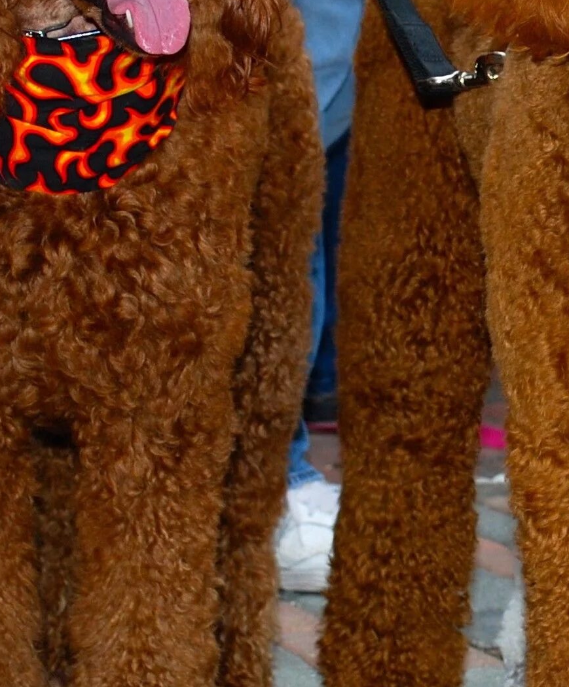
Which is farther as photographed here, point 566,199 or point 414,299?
point 414,299

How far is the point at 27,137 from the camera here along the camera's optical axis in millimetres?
2675

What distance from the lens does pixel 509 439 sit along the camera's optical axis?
2.56 metres

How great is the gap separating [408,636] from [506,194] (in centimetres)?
95

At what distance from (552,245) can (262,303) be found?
873 mm

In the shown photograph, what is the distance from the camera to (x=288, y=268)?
3.23 metres

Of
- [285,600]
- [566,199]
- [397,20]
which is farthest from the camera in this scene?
[285,600]

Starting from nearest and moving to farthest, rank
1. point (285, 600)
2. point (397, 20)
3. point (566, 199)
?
point (566, 199)
point (397, 20)
point (285, 600)

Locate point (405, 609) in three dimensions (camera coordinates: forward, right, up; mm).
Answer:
(3180, 194, -424)

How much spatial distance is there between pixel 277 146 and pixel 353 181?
13 centimetres

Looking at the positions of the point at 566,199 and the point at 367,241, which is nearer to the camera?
the point at 566,199

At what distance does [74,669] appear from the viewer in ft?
9.40

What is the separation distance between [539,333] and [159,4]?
26.4 inches

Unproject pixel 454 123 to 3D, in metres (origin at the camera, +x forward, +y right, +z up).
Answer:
(2.94, 0.25, 0.33)

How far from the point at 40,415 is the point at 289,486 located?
1400mm

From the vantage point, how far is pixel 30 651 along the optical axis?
2.86 meters

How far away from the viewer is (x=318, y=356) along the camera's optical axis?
5.82m

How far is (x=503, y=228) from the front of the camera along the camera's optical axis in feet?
8.20

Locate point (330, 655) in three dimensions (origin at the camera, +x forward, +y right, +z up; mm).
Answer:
(3274, 77, -511)

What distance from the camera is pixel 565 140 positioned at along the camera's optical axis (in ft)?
7.94

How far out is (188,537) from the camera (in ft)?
9.04

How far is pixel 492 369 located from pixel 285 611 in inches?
37.4

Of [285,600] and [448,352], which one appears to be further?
[285,600]
